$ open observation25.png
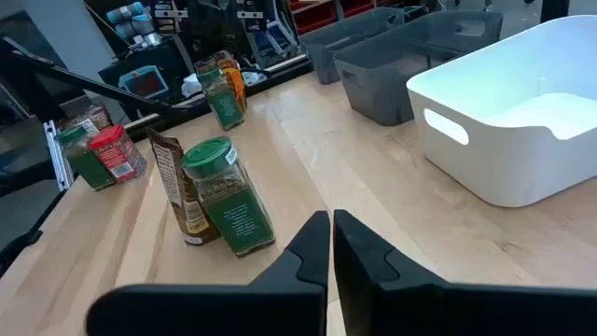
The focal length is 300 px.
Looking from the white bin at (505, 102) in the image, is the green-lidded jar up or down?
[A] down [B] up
[A]
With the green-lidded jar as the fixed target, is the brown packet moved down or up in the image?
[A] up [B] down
[A]
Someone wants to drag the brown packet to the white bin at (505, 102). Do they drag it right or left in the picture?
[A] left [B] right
[B]
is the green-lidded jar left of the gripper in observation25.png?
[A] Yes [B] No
[A]
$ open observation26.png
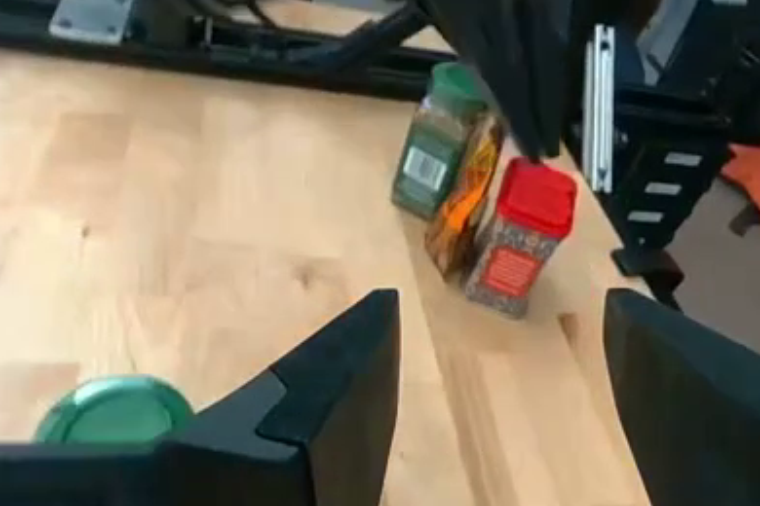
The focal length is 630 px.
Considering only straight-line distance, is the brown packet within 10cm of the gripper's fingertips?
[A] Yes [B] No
[B]
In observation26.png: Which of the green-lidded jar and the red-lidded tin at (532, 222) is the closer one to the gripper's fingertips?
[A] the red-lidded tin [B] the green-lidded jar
[A]
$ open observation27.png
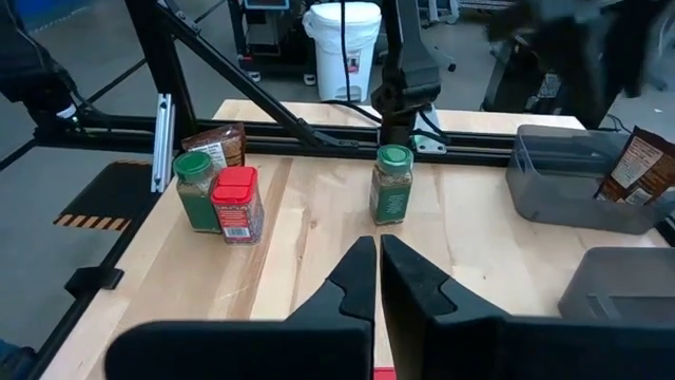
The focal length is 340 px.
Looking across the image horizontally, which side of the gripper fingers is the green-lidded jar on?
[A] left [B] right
[B]
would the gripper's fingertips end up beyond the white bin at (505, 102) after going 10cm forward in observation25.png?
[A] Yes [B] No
[B]
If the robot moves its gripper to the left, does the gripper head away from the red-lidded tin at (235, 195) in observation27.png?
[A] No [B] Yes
[A]
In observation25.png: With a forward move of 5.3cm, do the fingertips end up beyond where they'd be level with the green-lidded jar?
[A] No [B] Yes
[A]
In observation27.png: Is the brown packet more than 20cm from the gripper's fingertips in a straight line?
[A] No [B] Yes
[B]
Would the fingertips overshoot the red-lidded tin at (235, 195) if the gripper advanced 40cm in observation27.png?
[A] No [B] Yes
[B]
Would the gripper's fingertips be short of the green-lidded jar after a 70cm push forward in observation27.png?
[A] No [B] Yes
[A]
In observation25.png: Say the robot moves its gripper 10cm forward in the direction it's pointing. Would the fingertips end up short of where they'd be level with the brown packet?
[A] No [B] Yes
[B]
